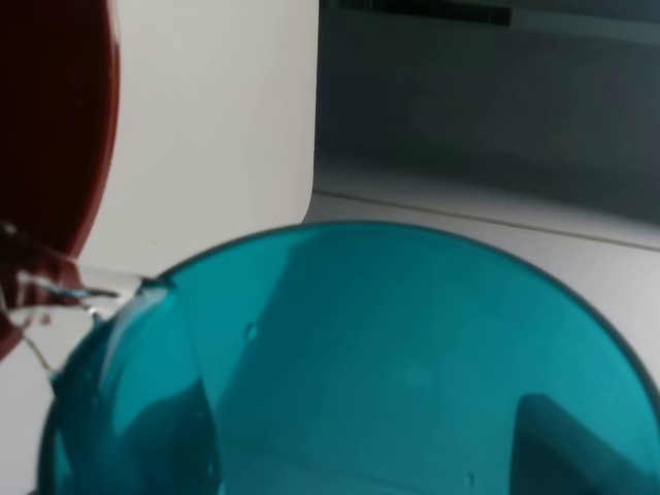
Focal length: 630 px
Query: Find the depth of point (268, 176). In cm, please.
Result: 46.8 centimeters
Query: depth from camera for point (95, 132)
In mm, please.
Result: 113 millimeters
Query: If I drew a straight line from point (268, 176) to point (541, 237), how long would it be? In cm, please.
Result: 32.5 centimeters
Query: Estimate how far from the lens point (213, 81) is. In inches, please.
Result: 13.4 inches
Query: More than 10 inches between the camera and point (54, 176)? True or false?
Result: false
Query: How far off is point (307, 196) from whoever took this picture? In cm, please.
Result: 60.7 centimeters
